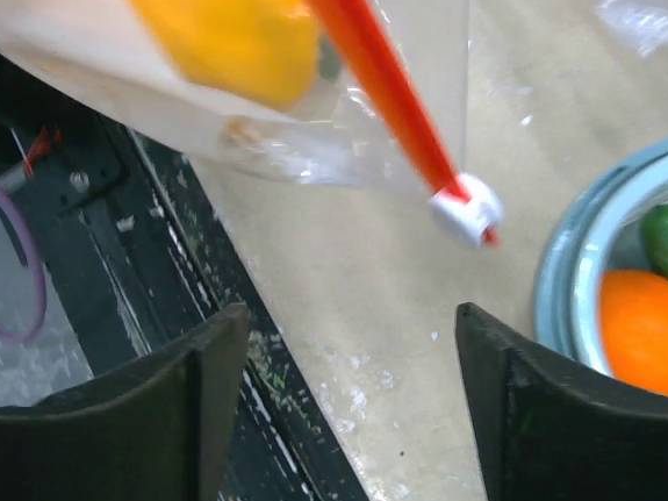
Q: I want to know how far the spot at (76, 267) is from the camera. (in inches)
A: Roughly 14.6 inches
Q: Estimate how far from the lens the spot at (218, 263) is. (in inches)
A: Roughly 14.0 inches
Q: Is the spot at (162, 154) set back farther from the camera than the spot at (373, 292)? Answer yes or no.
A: Yes
